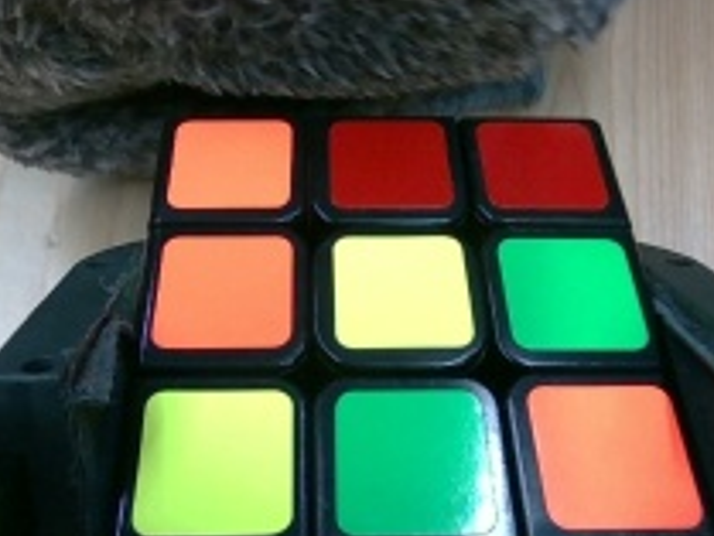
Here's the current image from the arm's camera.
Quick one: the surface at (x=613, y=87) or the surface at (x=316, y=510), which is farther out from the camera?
surface at (x=613, y=87)
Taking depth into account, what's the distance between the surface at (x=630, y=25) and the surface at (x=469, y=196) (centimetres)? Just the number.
12.7
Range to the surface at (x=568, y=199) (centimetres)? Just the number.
9.1
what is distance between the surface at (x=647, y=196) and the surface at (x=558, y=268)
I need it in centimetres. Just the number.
9.2
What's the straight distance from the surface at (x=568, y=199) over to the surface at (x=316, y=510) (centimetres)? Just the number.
4.9
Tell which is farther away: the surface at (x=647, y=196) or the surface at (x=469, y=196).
surface at (x=647, y=196)
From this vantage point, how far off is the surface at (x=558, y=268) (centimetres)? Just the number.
8.4
